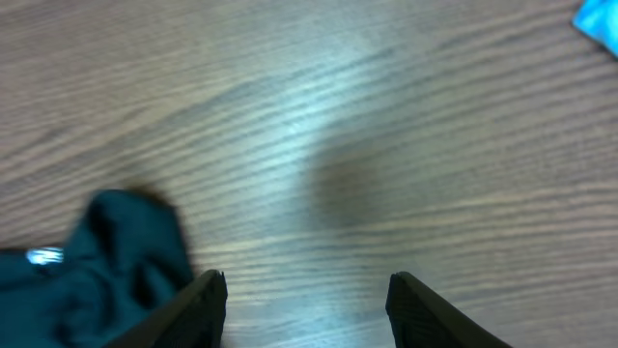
The depth of the spot at pixel (606, 169) is 21.9 centimetres.
The depth of the spot at pixel (200, 316) is 7.5 centimetres.
The depth of the spot at pixel (601, 230) is 22.5 centimetres.
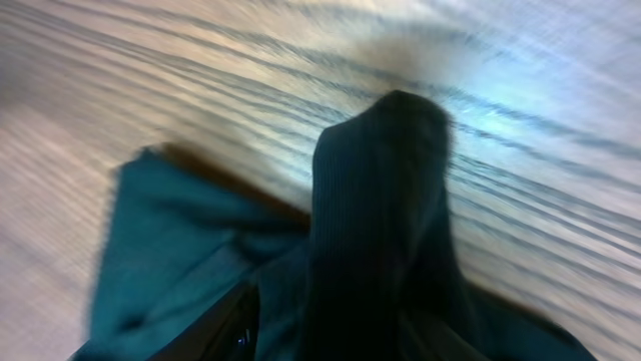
The depth of the spot at pixel (568, 91) is 10.8 centimetres.
The depth of the spot at pixel (591, 302) is 11.7 centimetres.
The depth of the spot at pixel (37, 71) is 15.8 centimetres.
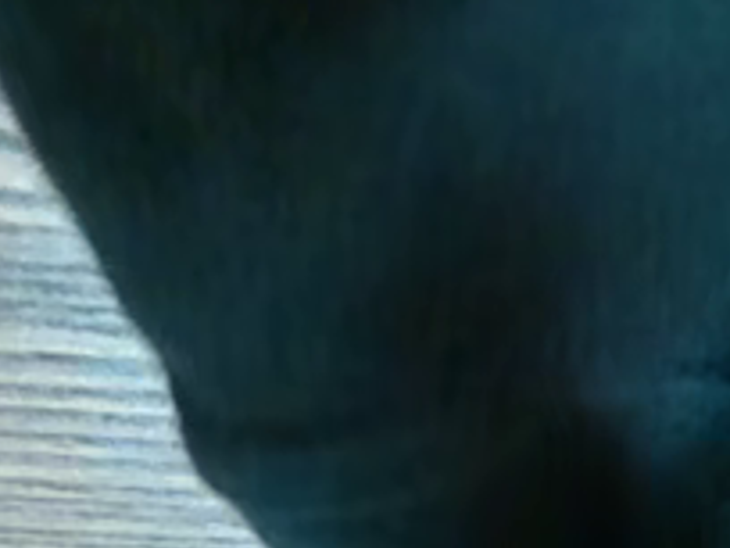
The depth of the spot at pixel (305, 259) is 9.3 centimetres.
The depth of the spot at pixel (87, 109) is 8.5 centimetres.
The depth of the spot at pixel (388, 91) is 8.1 centimetres.
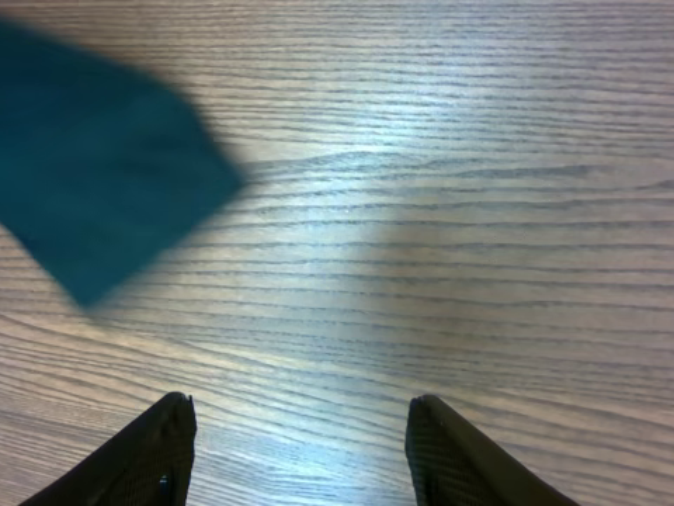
The depth of the spot at pixel (107, 193) is 26.4 centimetres.
The depth of the spot at pixel (549, 465) is 25.3 centimetres.
The depth of the spot at pixel (153, 152) is 25.6 centimetres.
